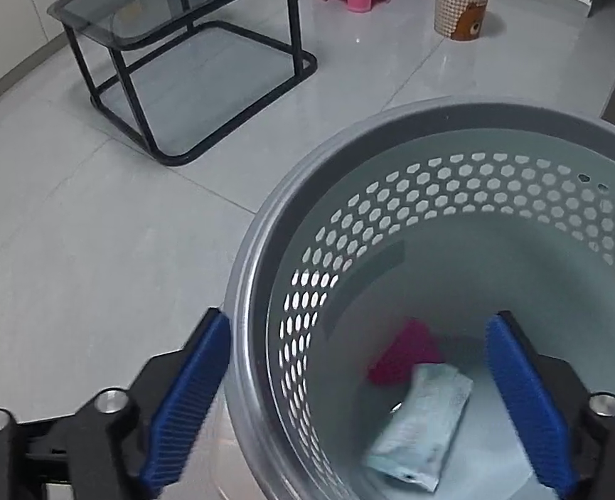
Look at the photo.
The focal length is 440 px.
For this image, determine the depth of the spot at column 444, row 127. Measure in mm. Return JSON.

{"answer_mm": 237}

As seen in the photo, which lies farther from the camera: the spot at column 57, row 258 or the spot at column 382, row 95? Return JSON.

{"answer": "spot at column 382, row 95"}

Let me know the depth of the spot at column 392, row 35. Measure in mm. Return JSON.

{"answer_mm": 1577}

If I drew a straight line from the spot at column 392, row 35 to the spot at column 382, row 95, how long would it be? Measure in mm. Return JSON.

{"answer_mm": 418}

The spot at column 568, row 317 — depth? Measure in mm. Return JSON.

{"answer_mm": 298}

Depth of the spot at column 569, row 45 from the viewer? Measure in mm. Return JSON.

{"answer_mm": 1505}

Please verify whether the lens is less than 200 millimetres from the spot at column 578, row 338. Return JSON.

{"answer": false}

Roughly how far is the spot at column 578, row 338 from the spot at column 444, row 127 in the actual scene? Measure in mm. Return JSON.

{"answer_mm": 205}

